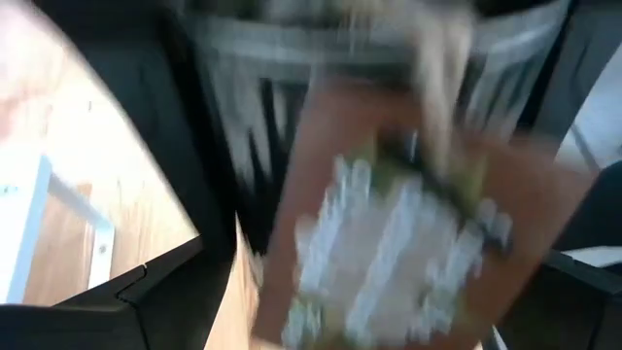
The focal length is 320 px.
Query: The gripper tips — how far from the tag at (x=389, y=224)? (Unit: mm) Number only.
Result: 51
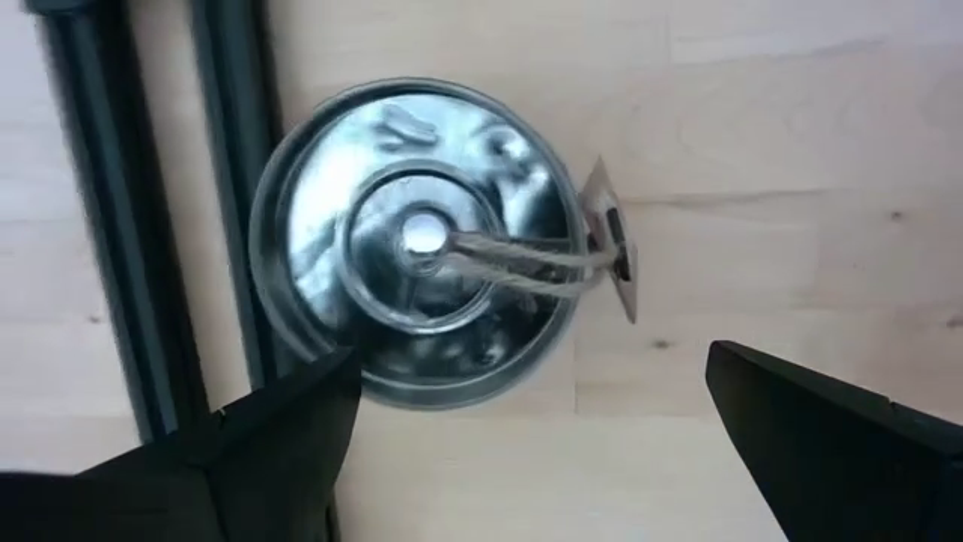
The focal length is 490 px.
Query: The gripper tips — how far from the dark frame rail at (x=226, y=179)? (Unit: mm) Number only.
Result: 141
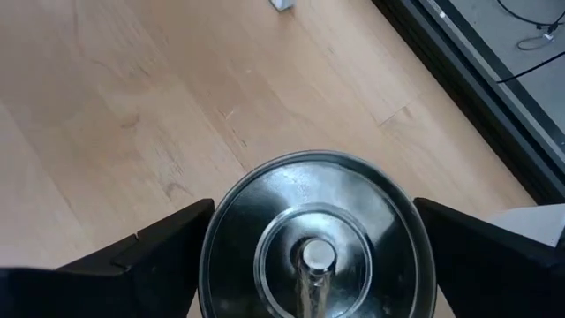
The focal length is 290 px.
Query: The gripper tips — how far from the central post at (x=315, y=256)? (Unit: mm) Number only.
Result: 35
